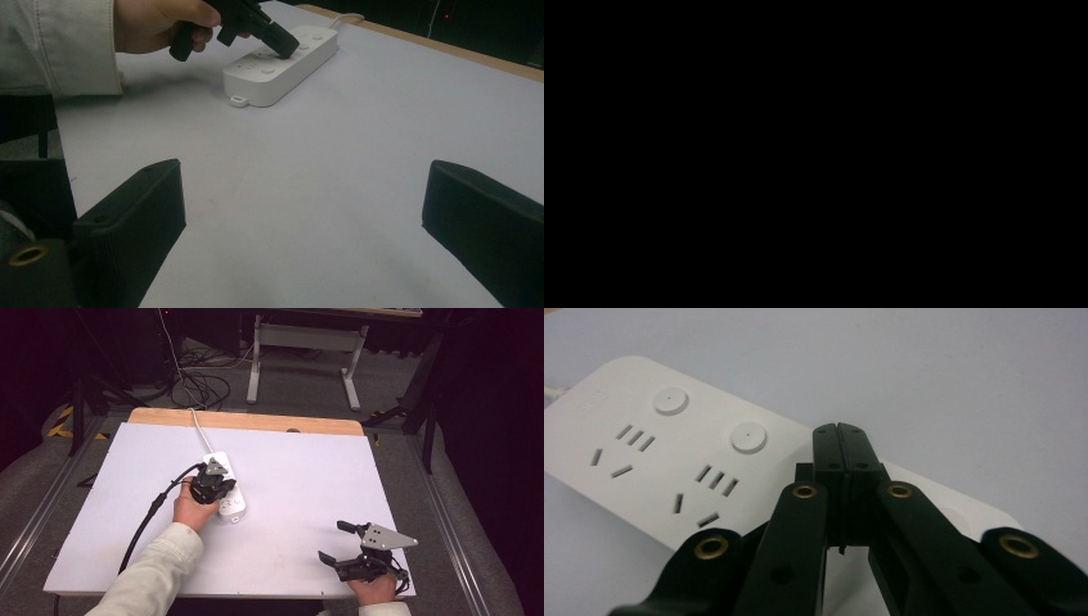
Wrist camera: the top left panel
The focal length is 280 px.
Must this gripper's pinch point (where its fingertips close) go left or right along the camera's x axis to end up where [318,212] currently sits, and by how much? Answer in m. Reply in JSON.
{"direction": "right", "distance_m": 0.025}

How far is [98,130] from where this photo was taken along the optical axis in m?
0.28

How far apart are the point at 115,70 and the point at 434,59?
425 mm

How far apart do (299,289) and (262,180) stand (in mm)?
90

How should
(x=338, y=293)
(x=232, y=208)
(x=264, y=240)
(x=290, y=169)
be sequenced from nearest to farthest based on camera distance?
(x=338, y=293) → (x=264, y=240) → (x=232, y=208) → (x=290, y=169)

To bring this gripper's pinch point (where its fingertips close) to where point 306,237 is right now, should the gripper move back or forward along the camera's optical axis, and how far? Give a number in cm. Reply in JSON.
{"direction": "forward", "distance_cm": 7.3}

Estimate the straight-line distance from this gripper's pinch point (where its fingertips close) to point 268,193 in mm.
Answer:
107

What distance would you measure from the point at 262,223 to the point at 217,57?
0.31 metres

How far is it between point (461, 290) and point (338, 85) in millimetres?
254

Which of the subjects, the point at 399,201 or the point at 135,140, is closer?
the point at 399,201

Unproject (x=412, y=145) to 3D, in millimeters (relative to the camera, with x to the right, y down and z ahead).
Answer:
(131, -7, 258)

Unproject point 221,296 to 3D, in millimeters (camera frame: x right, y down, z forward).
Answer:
(-28, 81, 158)

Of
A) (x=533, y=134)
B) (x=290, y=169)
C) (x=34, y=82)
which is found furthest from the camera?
(x=34, y=82)

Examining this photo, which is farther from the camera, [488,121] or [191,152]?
[488,121]

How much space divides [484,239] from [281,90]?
0.27 metres

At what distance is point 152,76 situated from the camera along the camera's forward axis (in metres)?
0.38

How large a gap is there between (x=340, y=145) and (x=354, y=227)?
9.0 cm

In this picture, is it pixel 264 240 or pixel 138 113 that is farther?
pixel 138 113

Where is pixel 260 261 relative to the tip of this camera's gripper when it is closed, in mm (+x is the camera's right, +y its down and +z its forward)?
(-16, 60, 61)

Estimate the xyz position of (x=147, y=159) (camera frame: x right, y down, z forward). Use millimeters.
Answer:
(-111, 5, 247)

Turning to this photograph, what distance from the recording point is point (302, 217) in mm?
198

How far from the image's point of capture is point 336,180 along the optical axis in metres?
0.23

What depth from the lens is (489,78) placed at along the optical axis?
35.8 cm

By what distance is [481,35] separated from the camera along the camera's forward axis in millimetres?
1154

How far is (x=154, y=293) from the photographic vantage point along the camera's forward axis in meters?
0.16

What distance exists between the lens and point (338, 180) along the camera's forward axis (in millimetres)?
226

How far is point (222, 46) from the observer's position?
457 millimetres
